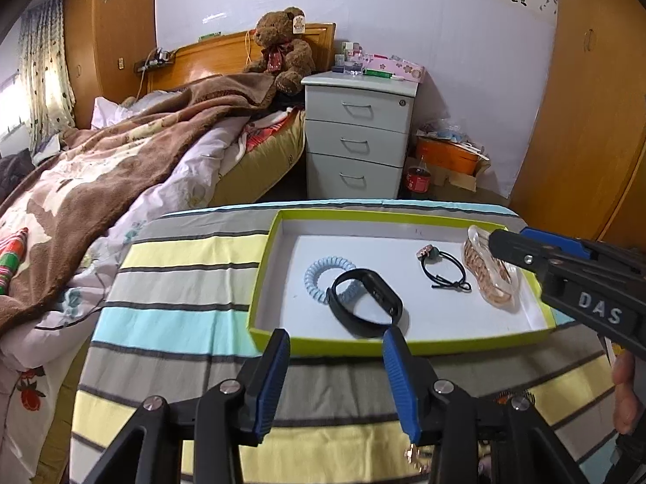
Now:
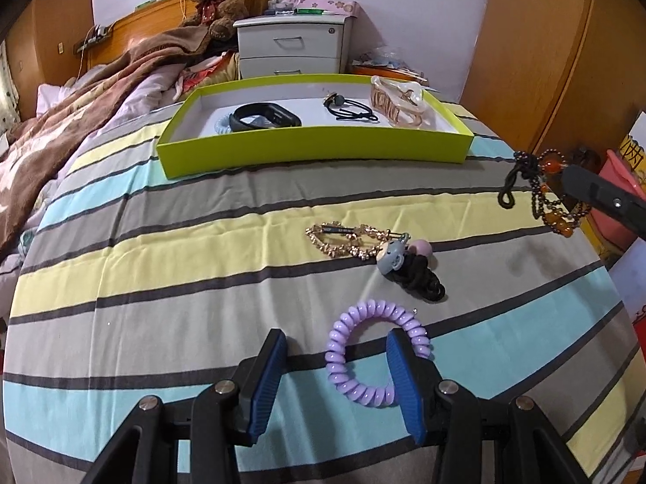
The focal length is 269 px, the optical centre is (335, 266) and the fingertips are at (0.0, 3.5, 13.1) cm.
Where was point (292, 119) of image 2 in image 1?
[395, 301]
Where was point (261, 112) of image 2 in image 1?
[357, 276]
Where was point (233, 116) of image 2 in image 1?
[332, 292]
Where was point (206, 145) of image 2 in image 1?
[309, 342]
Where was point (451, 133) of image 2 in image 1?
[542, 330]
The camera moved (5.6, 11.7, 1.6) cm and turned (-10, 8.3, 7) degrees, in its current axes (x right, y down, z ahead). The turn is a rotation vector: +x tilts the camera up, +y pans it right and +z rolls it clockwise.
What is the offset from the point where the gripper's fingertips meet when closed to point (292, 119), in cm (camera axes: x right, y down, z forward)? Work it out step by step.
Match in image 1: (395, 301)
Lens distortion: too large to triangulate
Depth ≈ 20.9 cm
Right of the camera ≈ -3.7 cm
Down from the camera ≈ -13.0 cm
Offset = (right, down, depth) - fingertips = (-3.7, -13.0, 20.9) - (0.0, 3.5, 13.1) = (-3.7, -16.5, 7.8) cm
If I closed now, would that point be between the fingertips? no
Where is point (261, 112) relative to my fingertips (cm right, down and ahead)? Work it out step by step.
Match in image 1: (357, 276)
Lens distortion: too large to triangulate
Depth ≈ 22.2 cm
Right of the camera ≈ -7.1 cm
Down from the camera ≈ -14.9 cm
Offset = (right, down, depth) - fingertips = (-7.1, -14.9, 22.2) - (0.0, 3.5, 13.1) = (-7.1, -18.4, 9.1) cm
If I closed now, would that point be between the fingertips? no
